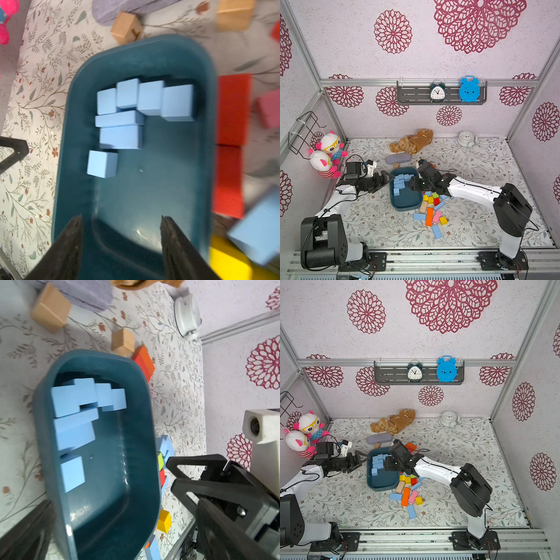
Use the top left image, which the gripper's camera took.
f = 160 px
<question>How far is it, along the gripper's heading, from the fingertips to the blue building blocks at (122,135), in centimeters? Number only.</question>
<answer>12.2</answer>
